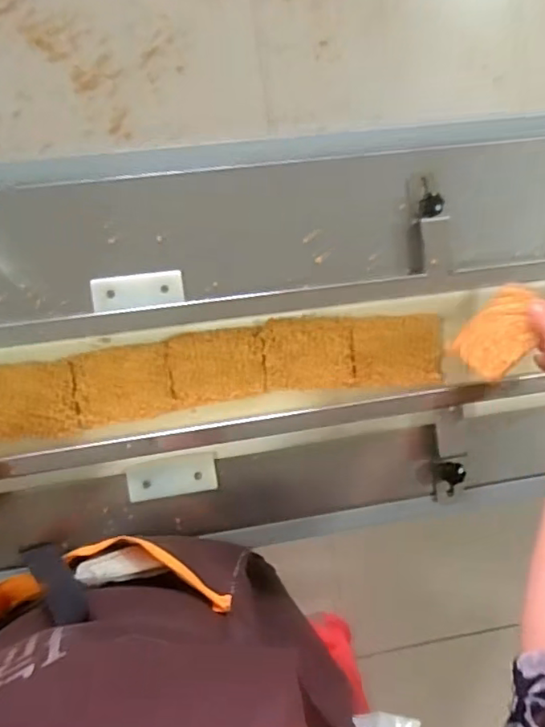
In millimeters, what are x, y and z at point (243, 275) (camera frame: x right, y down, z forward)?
(-27, -81, 589)

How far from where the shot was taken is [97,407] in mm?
552

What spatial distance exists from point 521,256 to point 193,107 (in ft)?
3.06

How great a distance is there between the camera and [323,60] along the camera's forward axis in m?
1.34

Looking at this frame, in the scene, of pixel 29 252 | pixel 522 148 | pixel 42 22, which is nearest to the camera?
pixel 29 252

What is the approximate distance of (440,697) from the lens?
1153 mm

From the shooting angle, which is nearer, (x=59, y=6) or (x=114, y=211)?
(x=114, y=211)

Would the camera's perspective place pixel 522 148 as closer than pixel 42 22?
Yes

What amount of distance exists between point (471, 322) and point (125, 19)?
1.00 metres

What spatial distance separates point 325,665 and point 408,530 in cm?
84.3

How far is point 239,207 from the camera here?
584 mm

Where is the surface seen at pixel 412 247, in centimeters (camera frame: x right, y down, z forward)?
(14.2, -11.2, 61.3)

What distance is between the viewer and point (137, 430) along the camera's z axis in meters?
0.56

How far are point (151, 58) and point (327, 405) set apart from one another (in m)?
0.99

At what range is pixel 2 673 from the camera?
0.27 m

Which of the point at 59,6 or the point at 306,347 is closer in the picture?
the point at 306,347

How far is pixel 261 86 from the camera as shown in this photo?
1.33 metres

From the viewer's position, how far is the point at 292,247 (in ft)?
1.95

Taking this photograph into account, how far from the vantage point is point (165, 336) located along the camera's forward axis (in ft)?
1.88

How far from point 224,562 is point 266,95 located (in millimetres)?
1115

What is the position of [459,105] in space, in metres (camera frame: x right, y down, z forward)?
(0.401, -0.538, 1.328)

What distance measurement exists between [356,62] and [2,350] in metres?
1.09

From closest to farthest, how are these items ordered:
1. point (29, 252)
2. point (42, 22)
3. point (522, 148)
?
1. point (29, 252)
2. point (522, 148)
3. point (42, 22)
